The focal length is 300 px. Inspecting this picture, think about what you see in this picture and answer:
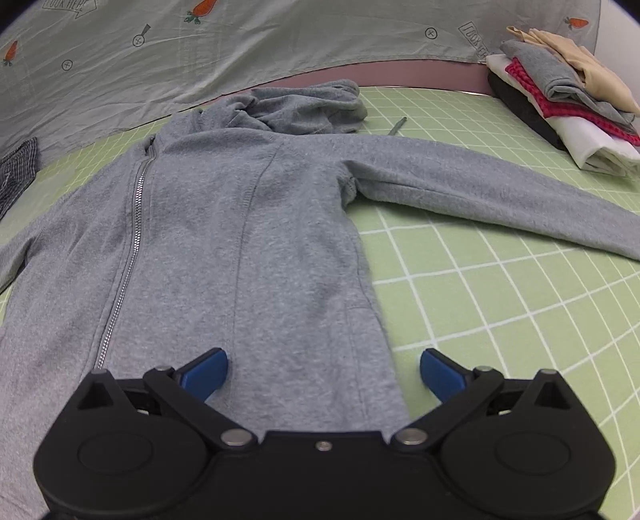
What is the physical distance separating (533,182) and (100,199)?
0.455 metres

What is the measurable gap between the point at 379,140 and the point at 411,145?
0.104 ft

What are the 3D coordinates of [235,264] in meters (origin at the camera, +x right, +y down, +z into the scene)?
(-0.060, -0.009, 0.190)

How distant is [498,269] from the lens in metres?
0.192

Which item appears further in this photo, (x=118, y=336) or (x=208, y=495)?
(x=118, y=336)

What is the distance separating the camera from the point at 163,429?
52 millimetres

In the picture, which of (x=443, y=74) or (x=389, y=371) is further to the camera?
(x=443, y=74)

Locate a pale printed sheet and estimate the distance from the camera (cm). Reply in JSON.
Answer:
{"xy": [200, 60], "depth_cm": 39.8}

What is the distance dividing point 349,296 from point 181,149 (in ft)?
0.730

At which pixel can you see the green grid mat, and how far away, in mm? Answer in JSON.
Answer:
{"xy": [500, 304], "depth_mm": 173}

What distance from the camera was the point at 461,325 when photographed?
0.541 feet

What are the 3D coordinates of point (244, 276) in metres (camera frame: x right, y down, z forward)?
(-0.052, -0.001, 0.183)

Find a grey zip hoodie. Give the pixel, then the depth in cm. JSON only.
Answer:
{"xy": [240, 224], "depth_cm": 21.0}

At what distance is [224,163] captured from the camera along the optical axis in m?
0.233

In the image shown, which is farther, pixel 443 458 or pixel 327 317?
pixel 327 317

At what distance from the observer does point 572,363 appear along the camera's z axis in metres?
0.140

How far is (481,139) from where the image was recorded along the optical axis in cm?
33.7

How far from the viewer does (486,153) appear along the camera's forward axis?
1.019ft

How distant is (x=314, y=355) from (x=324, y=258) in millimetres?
61

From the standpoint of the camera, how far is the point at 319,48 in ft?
1.429
